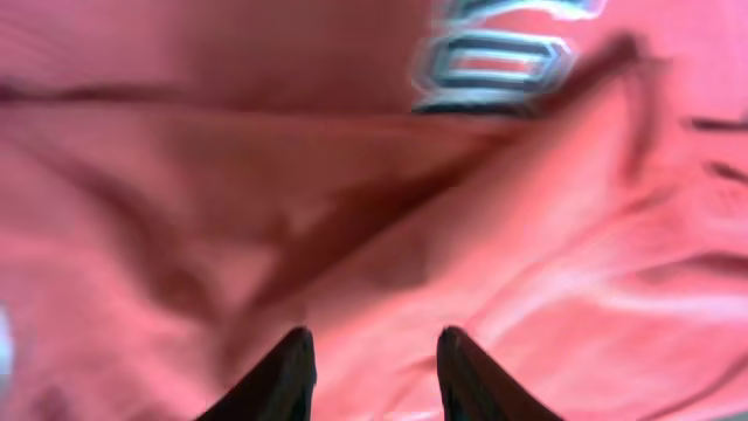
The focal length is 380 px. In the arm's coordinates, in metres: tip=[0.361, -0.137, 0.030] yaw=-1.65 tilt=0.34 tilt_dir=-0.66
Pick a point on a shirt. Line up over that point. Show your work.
Shirt: pixel (386, 222)
Spot straight below the gripper: (355, 292)
Error right in the image ≈ 0.011 m
Error up in the image ≈ 0.023 m
Image right, in the arm's axes = (cos(yaw), sin(yaw)) = (cos(-1.65), sin(-1.65)) = (-0.079, -0.997)
Image up, in the arm's axes = (-sin(yaw), cos(yaw)) = (0.997, -0.079)
Move = error right × image right + error up × image up = 0.011 × (-0.079, -0.997) + 0.023 × (0.997, -0.079) = (0.022, -0.013) m
New position = tip + move = (0.361, -0.137) + (0.022, -0.013) = (0.383, -0.150) m
Distance to move = √(0.022² + (-0.013)²) = 0.026 m
Already lined up (within 0.02 m)? 0.026 ≥ 0.02, so no
